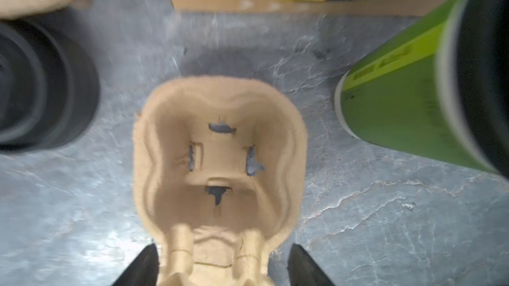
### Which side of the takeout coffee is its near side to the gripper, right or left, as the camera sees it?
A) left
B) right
A

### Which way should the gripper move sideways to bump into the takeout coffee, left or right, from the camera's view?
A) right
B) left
A

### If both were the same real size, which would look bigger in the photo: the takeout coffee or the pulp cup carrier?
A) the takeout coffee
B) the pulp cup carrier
A

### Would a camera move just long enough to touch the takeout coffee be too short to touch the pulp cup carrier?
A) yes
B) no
A

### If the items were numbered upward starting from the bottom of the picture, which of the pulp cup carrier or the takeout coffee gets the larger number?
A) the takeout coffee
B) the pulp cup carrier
A

